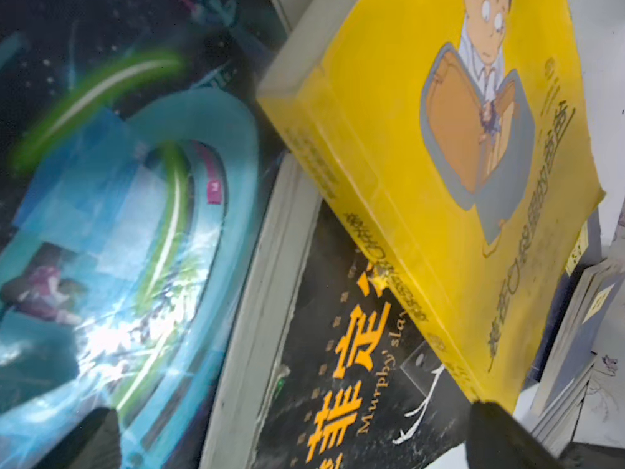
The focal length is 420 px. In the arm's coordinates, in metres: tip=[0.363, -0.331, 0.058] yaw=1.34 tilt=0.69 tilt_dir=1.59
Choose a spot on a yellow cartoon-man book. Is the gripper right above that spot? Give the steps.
Yellow cartoon-man book: pixel (424, 86)
Going straight down, the gripper lands at: (200, 332)
Error right in the image ~ 0.056 m
Error up in the image ~ 0.067 m
Image right, in the arm's axes = (cos(yaw), sin(yaw)) = (cos(1.34), sin(1.34)) = (0.229, 0.973)
Image up, in the arm's axes = (-sin(yaw), cos(yaw)) = (-0.973, 0.229)
Move = error right * image right + error up * image up = 0.056 * (0.229, 0.973) + 0.067 * (-0.973, 0.229) = (-0.052, 0.070) m
Target = tip + move = (0.363, -0.331) + (-0.052, 0.070) = (0.311, -0.261) m
Length of the move = sqrt((-0.052)**2 + 0.070**2) = 0.087 m
Lined up (within 0.02 m)? 0.087 >= 0.02, so no
